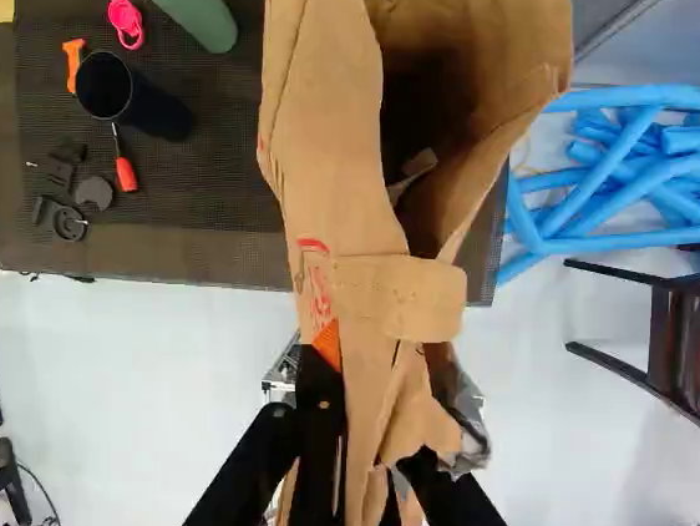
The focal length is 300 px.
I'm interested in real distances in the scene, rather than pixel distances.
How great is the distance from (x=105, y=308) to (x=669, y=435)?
2656mm

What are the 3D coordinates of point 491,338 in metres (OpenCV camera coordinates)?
(0.600, 0.322, 1.248)

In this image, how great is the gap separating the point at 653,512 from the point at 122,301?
9.034ft

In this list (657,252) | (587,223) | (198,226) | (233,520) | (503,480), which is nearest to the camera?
(233,520)

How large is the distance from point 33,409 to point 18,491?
572mm

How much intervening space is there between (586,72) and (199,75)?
109.4 centimetres

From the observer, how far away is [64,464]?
4.776 feet

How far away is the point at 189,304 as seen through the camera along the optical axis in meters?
1.312

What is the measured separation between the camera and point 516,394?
1273 mm

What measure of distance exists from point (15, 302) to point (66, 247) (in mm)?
1299

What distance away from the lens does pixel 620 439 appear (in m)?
1.276

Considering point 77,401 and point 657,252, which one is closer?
point 657,252

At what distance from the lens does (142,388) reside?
4.511ft

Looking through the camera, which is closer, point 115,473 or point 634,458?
point 634,458

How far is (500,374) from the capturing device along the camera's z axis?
1.266m

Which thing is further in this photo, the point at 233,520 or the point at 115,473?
the point at 115,473

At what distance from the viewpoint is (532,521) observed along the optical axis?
135.3cm

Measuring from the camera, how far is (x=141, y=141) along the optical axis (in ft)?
1.906

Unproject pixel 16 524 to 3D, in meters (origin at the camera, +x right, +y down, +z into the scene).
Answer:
(-1.958, 1.526, 1.475)

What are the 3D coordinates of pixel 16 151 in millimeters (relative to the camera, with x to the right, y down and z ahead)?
(-708, -238, 607)

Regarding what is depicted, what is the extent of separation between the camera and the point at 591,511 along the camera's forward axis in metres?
1.335

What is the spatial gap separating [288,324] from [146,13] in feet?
3.451

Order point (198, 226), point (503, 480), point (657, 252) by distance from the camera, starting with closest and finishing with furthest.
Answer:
point (198, 226) → point (657, 252) → point (503, 480)
